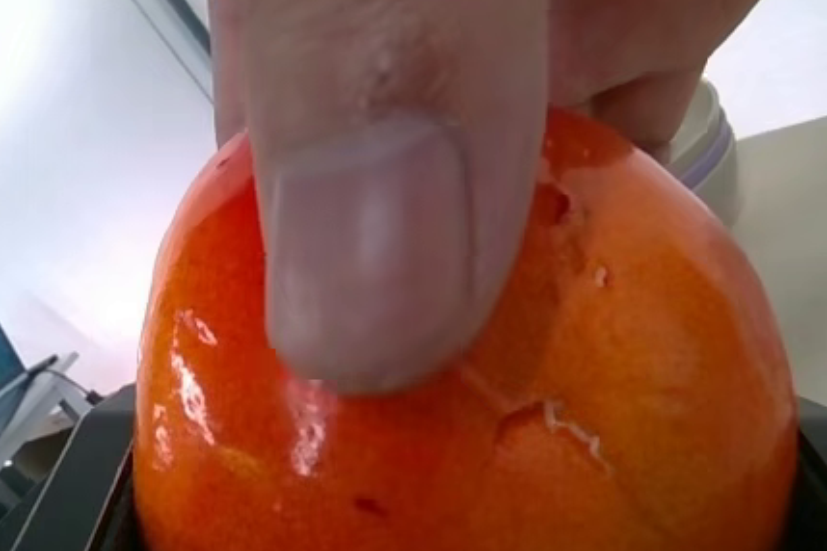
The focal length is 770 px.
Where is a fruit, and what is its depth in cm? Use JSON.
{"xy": [463, 467], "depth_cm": 5.7}
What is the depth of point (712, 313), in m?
0.063
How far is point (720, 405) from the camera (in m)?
0.061
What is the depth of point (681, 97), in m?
0.118
